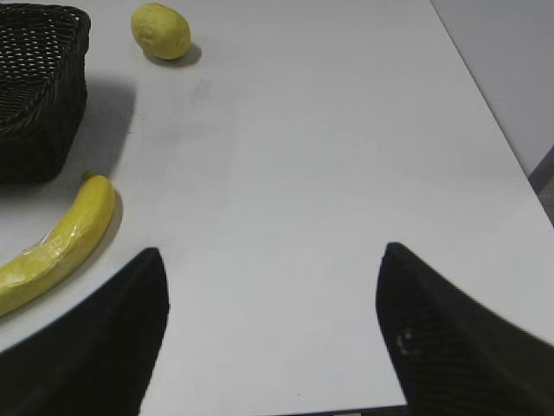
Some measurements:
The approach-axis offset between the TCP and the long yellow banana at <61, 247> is 20.6 cm.
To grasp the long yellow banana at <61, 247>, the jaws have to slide left.
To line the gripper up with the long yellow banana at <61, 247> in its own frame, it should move 17.2 cm to the left and 11.3 cm down.
